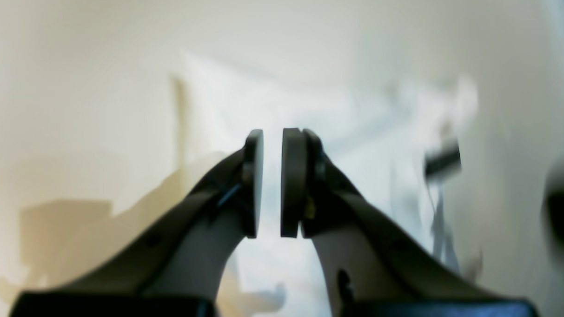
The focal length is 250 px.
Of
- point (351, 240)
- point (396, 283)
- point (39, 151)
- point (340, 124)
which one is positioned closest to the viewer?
point (396, 283)

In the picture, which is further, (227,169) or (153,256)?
(227,169)

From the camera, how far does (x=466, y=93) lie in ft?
0.959

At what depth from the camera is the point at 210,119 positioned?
0.202 metres

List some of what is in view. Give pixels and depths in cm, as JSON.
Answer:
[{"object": "cloth", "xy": [305, 105], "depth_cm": 23.0}]

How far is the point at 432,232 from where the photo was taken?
0.882 feet

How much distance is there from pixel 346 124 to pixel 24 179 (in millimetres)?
246

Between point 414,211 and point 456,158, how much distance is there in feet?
0.277

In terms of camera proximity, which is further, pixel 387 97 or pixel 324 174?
pixel 387 97

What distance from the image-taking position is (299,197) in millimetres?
95

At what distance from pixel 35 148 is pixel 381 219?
0.700 feet

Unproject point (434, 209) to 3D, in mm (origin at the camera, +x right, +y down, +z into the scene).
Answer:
(165, 56, 271)

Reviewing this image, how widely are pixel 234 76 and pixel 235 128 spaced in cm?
4.2

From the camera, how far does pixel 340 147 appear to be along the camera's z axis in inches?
9.40

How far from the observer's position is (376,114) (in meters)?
0.252

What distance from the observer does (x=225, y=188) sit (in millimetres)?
85

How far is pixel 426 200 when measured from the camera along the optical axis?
268mm

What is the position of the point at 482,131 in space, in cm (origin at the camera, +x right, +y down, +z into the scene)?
(24.1, -3.3, 29.9)
